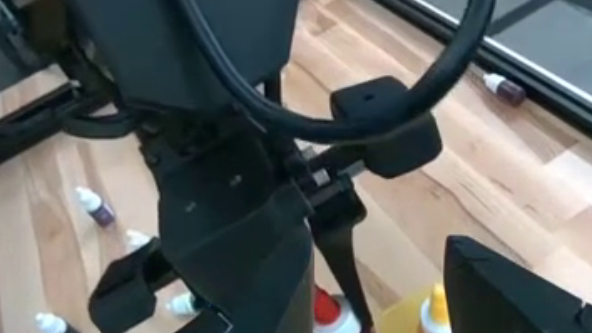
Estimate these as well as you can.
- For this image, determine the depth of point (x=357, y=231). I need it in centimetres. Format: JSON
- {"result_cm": 47.4}
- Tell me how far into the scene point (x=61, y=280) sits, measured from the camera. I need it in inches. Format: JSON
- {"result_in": 21.6}
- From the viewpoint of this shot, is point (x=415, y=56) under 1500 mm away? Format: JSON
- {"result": true}
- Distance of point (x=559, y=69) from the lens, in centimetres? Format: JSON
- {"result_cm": 171.7}
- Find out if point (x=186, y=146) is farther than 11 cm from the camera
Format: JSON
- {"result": true}
